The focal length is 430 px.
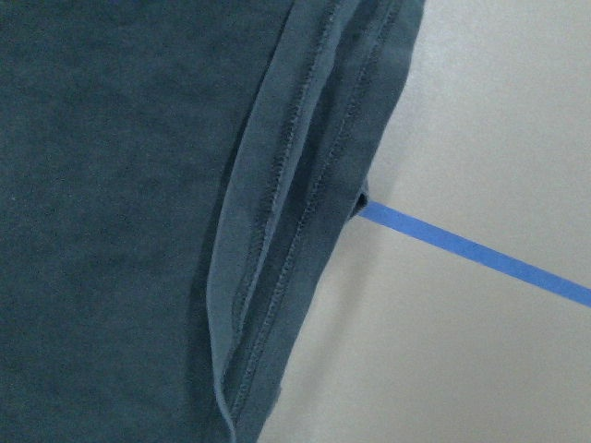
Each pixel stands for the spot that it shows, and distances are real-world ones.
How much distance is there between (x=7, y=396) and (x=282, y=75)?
183mm

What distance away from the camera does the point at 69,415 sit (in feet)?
0.599

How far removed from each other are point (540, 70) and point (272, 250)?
0.601 feet

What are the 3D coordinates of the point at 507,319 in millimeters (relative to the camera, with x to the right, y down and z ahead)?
(117, 55, 236)

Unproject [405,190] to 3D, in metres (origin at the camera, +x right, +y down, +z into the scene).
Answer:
(0.057, -0.015, 0.223)

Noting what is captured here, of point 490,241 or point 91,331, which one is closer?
point 91,331

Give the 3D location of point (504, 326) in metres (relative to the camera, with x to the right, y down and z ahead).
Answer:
(0.115, 0.059, 0.236)

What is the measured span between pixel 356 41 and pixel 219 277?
132 mm

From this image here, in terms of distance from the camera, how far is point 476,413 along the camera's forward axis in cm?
23.2

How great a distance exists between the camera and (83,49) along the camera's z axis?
0.607ft

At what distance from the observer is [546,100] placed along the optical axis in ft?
0.792

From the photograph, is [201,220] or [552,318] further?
[552,318]

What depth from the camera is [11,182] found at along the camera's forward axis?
17.9 centimetres

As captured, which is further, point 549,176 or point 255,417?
point 549,176

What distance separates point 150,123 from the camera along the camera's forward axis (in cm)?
19.1

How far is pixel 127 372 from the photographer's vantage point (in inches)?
7.35

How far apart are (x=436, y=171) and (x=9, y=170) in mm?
201

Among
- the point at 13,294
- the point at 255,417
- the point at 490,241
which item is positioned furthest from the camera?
the point at 490,241

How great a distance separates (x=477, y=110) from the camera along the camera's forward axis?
23.2 cm

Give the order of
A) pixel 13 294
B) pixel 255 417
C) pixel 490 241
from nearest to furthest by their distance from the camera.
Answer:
pixel 13 294, pixel 255 417, pixel 490 241

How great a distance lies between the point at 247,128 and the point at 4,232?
0.366ft

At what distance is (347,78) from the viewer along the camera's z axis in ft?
0.679

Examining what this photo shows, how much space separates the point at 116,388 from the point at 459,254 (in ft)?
0.591
